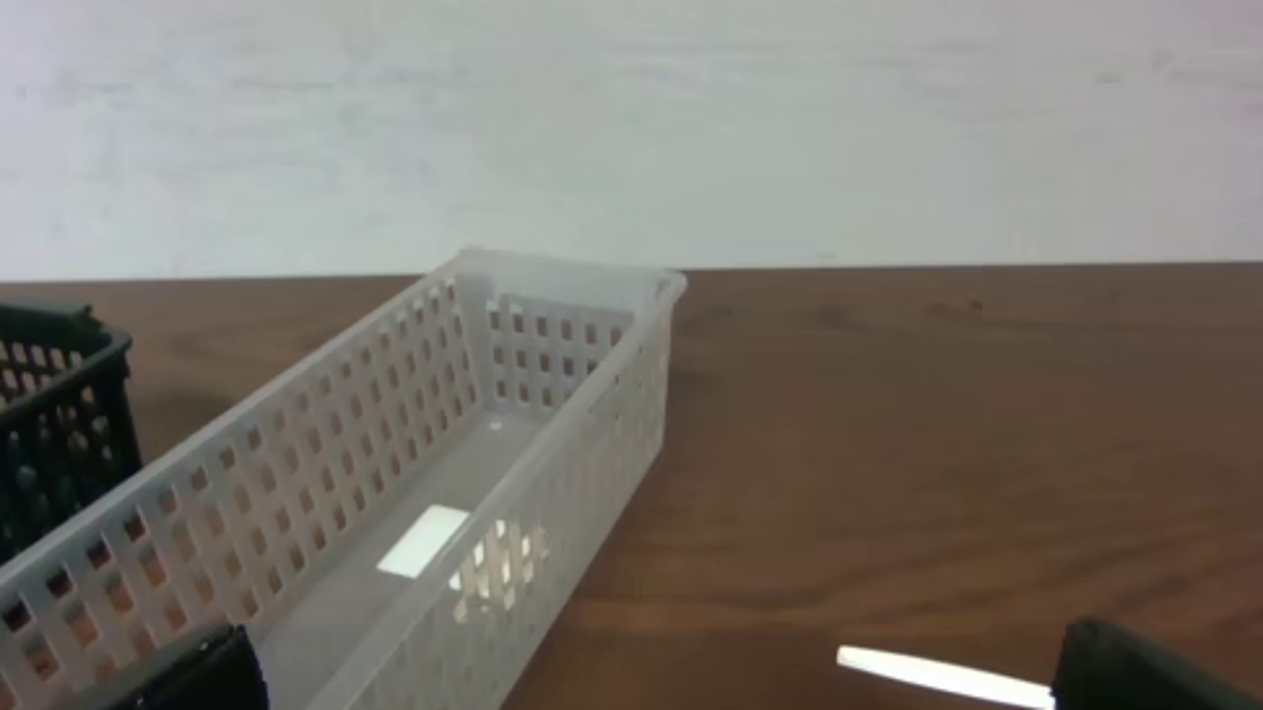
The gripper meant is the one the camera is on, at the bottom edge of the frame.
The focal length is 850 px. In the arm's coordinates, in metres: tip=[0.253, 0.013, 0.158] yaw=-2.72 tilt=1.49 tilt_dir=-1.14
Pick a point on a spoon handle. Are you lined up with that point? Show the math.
Spoon handle: at (942, 677)
Where the gripper would land, going straight down: below the picture
Gap right in the picture ≈ 0.097 m
Gap up in the picture ≈ 0.148 m
Picture right, in the arm's axes = (cos(yaw), sin(yaw)) = (cos(-2.72), sin(-2.72)) = (-0.912, -0.409)
Picture up, in the arm's axes = (-sin(yaw), cos(yaw)) = (0.409, -0.912)
Move = gap right * picture right + gap up * picture up = 0.097 * (-0.912, -0.409) + 0.148 * (0.409, -0.912) = (-0.028, -0.175) m
Target = tip + move = (0.253, 0.013) + (-0.028, -0.175) = (0.225, -0.162) m
Distance to move = sqrt((-0.028)^2 + (-0.175)^2) = 0.177 m
Lined up (within 0.02 m)? 0.177 >= 0.02, so no
